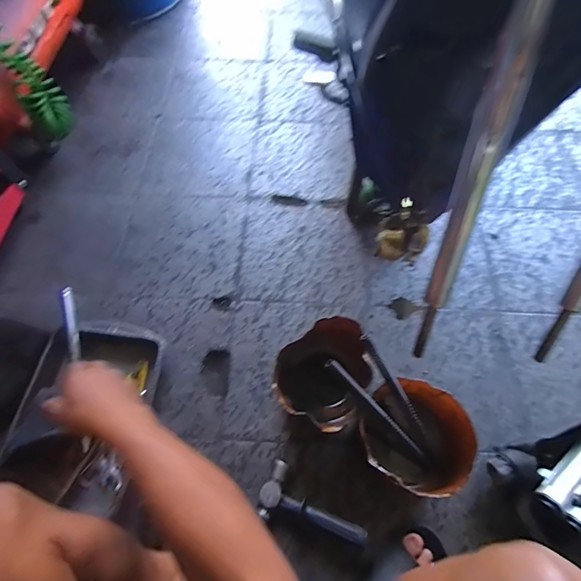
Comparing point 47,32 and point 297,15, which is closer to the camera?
point 47,32

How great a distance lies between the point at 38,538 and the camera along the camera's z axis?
0.296m

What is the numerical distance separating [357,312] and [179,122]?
2.570 feet

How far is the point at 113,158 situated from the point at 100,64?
39.8 centimetres

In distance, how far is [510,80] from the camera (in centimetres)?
26.4

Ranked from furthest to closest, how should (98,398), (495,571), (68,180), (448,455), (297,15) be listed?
(297,15), (68,180), (448,455), (98,398), (495,571)

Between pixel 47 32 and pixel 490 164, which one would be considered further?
pixel 47 32

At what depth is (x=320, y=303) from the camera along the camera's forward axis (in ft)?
2.728

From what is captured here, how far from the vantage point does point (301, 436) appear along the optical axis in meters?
0.707

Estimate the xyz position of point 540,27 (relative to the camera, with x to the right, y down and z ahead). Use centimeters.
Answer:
(16.8, -17.7, 24.3)

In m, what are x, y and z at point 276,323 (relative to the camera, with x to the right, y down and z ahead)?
(-0.032, 0.074, 0.814)

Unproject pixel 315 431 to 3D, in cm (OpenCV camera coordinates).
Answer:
(4.9, 27.5, 70.4)

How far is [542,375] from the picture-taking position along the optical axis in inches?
29.39

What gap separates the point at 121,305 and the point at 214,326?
22.4 centimetres

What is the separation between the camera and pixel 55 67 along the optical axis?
3.409 ft

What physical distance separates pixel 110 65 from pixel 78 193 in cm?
52.6

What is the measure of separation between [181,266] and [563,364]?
2.866 feet

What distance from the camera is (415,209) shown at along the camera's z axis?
51.6cm

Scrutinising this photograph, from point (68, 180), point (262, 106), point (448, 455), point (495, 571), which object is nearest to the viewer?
point (495, 571)

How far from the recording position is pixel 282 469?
0.662 meters

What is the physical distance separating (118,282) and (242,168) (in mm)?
447

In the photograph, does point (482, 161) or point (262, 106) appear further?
point (262, 106)

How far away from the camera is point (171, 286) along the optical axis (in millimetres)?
853
